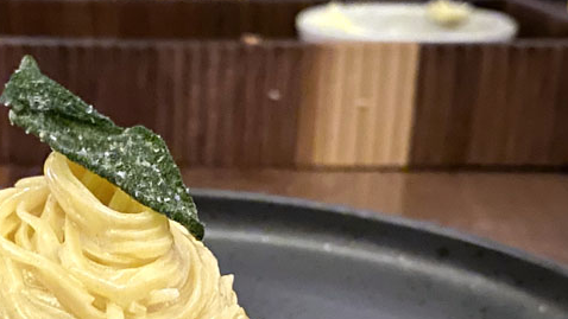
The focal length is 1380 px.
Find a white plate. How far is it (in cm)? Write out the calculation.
Location: (398, 24)
Edge pixels: (296, 19), (517, 29)
Apparent size = sqrt((517 - 296)**2 + (29 - 19)**2) = 221 px
Physical size ~ 8.4 cm
Depth = focal length * physical size / apparent size = 1380 * 8.4 / 221 = 52.5 cm
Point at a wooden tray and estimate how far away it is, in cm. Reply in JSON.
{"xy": [183, 85], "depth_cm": 47.3}
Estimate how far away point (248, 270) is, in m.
0.399
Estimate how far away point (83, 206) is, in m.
0.347
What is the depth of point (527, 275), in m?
0.380
